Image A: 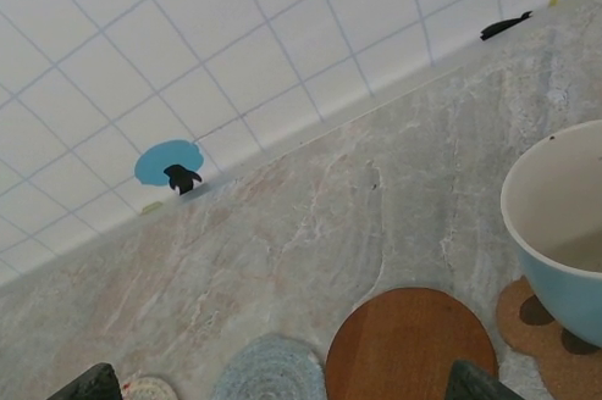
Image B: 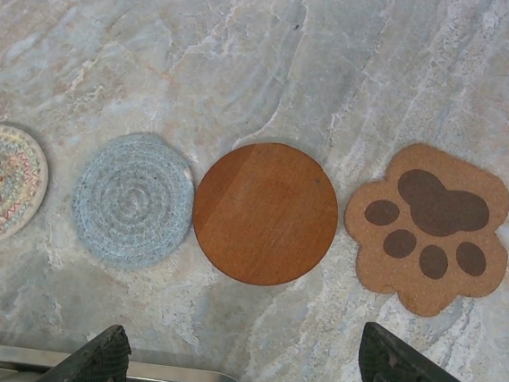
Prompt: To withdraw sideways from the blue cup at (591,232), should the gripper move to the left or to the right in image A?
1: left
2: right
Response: 1

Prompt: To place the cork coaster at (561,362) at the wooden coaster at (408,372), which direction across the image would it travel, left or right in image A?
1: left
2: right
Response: 1

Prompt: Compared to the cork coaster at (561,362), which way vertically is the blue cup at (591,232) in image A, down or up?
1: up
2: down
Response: 1

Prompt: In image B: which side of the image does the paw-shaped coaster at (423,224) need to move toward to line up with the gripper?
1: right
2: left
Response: 2

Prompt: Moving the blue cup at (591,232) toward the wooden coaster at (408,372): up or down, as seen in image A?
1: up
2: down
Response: 2

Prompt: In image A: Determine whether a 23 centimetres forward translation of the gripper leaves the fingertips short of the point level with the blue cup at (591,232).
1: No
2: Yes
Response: 1

